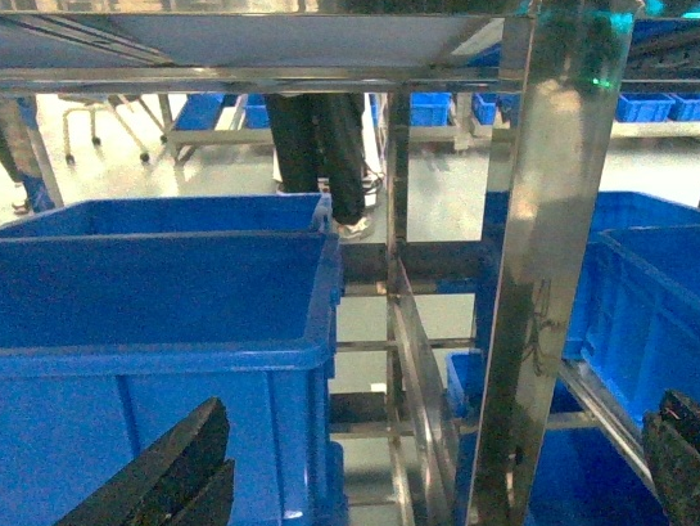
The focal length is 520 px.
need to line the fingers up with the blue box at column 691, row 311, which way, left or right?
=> right
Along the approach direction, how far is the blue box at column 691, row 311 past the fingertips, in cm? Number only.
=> 28.6
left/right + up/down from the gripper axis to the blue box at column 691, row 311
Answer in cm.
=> right 24.0 / down 17.0
